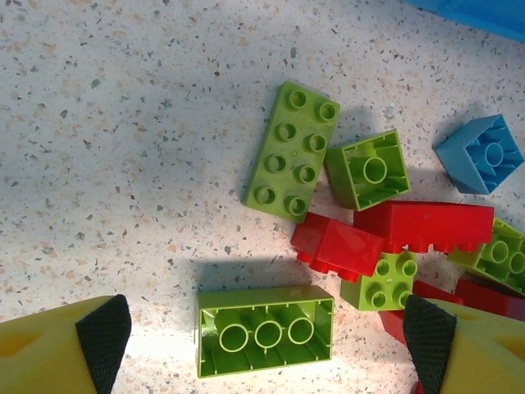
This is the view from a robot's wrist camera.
Prompt: Tap the small blue square brick @ (481, 153) on its left side, camera view. Does the small blue square brick @ (481, 153) end up closer or farther, relative to the studs-up lime brick @ (289, 162)?
Response: Farther.

Prompt: Seen from the camera, is the motion right or left when the hand shifts sideways from where the studs-up lime brick @ (289, 162) is to where the small blue square brick @ (481, 153) is?
Response: Right.

